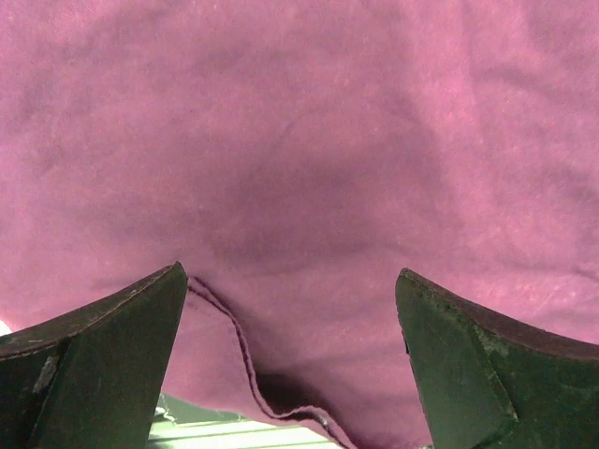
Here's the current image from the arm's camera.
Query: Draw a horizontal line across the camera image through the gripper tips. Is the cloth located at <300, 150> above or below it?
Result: In the camera image, the cloth located at <300, 150> is above the gripper tips.
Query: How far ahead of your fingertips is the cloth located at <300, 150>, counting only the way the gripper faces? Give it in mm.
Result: 33 mm along the approach axis.
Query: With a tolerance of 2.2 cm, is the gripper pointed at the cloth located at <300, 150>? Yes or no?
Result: No.
